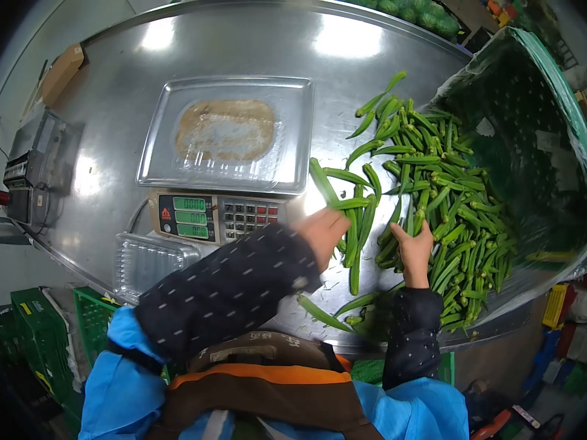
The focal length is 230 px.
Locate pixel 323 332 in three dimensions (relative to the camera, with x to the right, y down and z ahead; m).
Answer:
(0.065, 0.258, 0.467)

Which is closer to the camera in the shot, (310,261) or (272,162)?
(310,261)

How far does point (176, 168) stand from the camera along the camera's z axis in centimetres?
37.4

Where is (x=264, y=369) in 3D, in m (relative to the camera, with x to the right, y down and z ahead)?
(-0.037, 0.178, 0.223)

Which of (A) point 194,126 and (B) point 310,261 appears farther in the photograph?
(A) point 194,126

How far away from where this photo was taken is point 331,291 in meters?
0.475

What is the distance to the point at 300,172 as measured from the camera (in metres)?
0.371

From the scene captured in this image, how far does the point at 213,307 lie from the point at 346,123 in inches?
19.33

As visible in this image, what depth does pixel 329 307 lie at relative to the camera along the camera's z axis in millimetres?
474

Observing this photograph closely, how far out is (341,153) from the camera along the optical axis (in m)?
0.503

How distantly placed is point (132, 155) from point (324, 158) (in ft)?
1.721

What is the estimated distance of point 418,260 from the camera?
0.337 meters

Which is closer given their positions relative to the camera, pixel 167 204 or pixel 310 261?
pixel 310 261

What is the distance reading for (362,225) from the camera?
0.476 metres

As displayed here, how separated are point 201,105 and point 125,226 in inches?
14.18

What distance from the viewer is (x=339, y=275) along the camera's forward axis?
1.566 ft

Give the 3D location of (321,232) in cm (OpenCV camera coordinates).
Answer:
(3.6, 1.6, 28.7)

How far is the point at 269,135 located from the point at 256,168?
2.56 inches

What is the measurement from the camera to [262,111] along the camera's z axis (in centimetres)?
38.4

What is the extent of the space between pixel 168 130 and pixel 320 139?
1.122 feet

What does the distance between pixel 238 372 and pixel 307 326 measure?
290 mm
